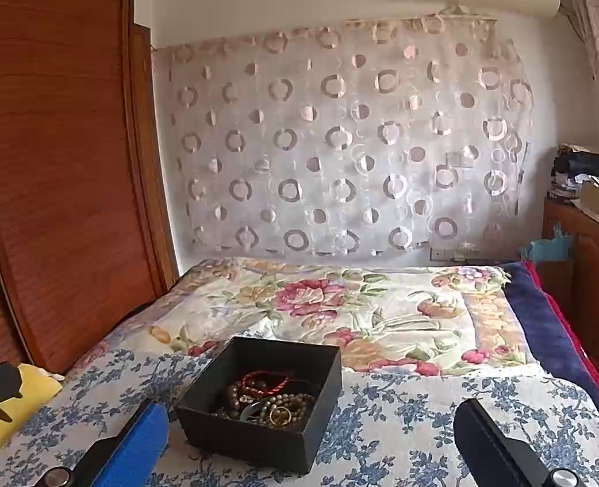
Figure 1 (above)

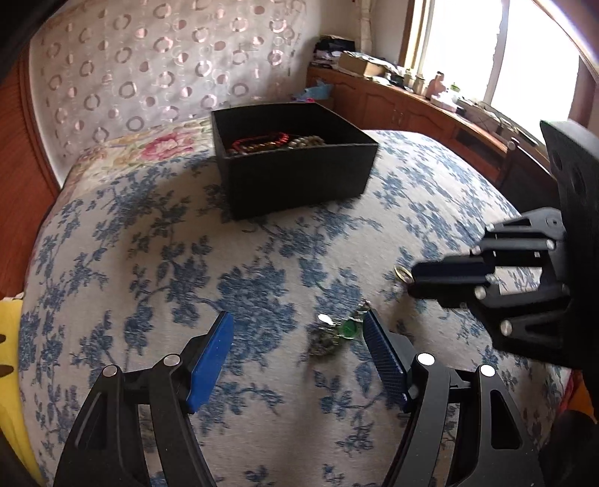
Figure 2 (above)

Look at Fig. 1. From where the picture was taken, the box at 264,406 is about 0.3 m away.
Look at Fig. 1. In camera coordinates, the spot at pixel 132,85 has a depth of 1.3 m.
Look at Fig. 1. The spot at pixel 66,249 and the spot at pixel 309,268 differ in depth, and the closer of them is the spot at pixel 66,249.
